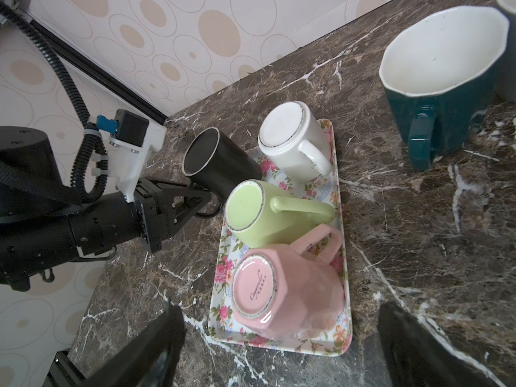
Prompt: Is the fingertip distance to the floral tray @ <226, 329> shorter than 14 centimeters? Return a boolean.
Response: False

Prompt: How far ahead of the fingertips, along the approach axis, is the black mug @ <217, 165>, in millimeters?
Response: The approach-axis offset between the TCP and the black mug @ <217, 165> is 227 millimeters.

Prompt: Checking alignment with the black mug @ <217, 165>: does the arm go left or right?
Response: The black mug @ <217, 165> lies to the gripper's left.

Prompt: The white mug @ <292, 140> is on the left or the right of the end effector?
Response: From the hand's current position, the white mug @ <292, 140> is to the right.

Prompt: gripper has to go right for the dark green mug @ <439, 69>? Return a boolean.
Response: True

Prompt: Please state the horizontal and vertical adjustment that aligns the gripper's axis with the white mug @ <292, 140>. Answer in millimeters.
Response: To line the gripper up with the white mug @ <292, 140> in its own frame, it should move 11 millimeters to the right and 22 millimeters up.

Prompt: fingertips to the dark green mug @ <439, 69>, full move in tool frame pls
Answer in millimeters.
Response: In the end effector's own frame, reaching the dark green mug @ <439, 69> takes a move of 157 millimeters to the right, 94 millimeters up and 186 millimeters forward.

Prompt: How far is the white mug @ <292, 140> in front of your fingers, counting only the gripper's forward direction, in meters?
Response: The forward offset of the white mug @ <292, 140> from the gripper's fingertips along the tool axis is 0.20 meters.

